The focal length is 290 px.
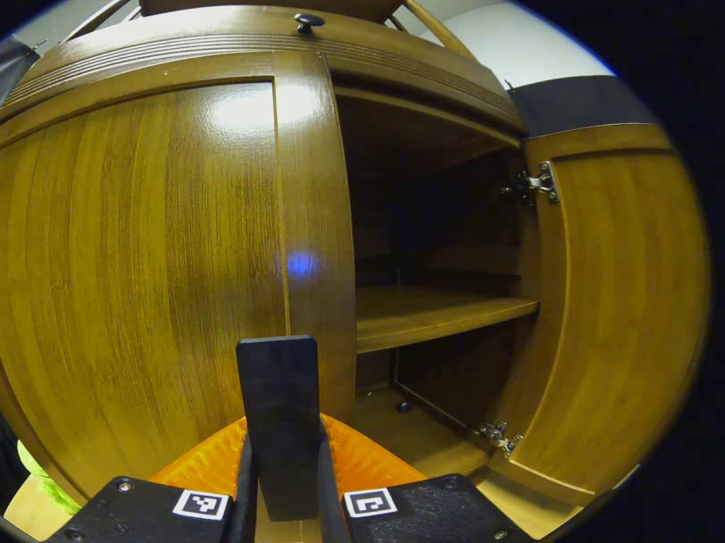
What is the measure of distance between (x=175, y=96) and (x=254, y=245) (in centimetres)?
9.4

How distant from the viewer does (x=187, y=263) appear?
97 millimetres

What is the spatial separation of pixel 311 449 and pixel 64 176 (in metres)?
0.18

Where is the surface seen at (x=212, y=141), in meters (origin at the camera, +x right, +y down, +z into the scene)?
(-0.060, -0.066, 0.099)

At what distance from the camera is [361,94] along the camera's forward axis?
0.16m

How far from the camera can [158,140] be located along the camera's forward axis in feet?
0.29

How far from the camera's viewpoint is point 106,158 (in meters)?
0.08

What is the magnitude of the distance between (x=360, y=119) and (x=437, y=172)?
0.685 feet

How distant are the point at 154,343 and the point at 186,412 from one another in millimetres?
41

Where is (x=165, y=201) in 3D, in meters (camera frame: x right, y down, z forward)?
(-0.077, -0.035, 0.093)

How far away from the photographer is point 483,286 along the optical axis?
0.35 m

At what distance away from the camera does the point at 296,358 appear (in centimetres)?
9.0

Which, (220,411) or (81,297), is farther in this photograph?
(220,411)

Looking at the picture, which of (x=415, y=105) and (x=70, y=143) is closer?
(x=70, y=143)

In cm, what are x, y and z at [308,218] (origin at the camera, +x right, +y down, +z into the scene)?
(-2.2, -2.5, 11.7)

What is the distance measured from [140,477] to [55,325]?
0.11m

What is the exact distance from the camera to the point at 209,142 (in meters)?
0.10

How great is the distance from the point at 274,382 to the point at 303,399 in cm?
1.3

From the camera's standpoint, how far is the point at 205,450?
0.242ft

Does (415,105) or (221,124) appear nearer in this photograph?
(221,124)

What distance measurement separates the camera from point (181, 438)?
95mm
